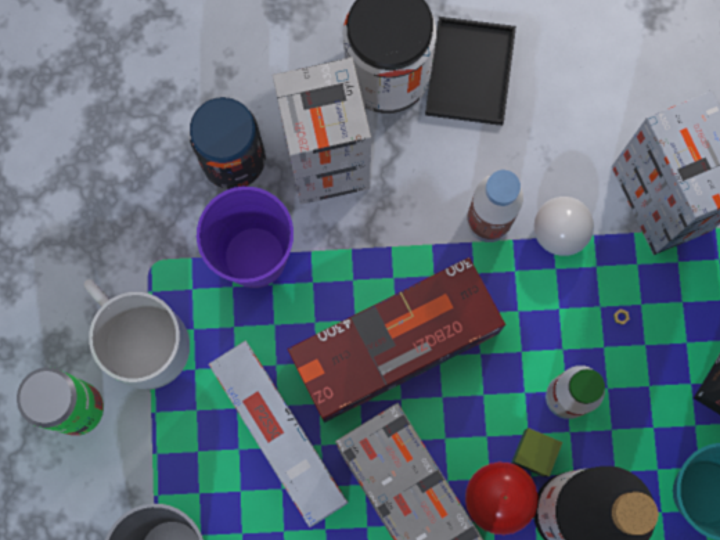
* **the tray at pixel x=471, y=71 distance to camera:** 4.4 ft
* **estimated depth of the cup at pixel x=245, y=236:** 4.3 ft
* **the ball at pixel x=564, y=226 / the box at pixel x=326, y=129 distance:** 0.9 ft
